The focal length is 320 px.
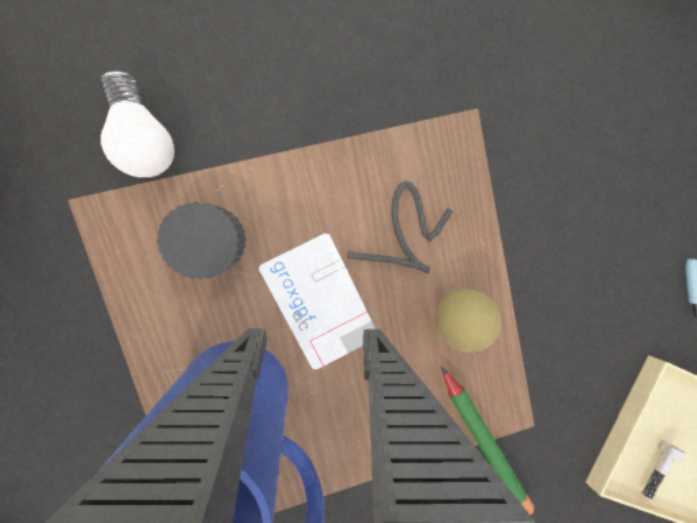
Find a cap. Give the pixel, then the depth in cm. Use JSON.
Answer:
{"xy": [200, 240], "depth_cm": 18.9}

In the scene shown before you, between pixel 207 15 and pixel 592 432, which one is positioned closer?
pixel 207 15

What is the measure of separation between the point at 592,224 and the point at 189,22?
319 millimetres

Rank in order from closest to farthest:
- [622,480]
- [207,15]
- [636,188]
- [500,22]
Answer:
[207,15] → [500,22] → [636,188] → [622,480]

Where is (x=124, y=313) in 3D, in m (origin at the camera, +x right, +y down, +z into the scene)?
(-0.150, 0.035, 0.212)

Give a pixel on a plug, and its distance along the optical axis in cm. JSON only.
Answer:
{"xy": [692, 282], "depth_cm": 26.0}

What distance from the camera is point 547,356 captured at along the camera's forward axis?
10.13 inches

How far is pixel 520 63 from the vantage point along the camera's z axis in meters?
0.23

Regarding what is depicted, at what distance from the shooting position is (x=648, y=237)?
0.26m

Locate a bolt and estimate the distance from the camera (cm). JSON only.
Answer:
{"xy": [662, 467], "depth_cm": 26.8}

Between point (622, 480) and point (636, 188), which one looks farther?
point (622, 480)

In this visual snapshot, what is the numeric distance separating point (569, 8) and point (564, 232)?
0.526 feet

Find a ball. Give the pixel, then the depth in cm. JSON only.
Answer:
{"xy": [467, 320], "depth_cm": 20.1}

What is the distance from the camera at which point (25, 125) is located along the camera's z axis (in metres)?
0.19

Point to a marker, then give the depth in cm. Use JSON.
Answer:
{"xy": [485, 439], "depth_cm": 24.2}

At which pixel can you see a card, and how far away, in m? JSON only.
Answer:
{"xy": [317, 300], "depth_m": 0.227}

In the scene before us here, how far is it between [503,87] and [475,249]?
11.8 centimetres

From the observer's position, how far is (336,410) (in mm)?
239

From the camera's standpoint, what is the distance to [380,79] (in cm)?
21.7

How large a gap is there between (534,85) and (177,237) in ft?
0.87

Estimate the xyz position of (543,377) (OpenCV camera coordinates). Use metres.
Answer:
(0.159, 0.095, 0.259)

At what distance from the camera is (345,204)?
0.731ft

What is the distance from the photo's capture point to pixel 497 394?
25.4cm
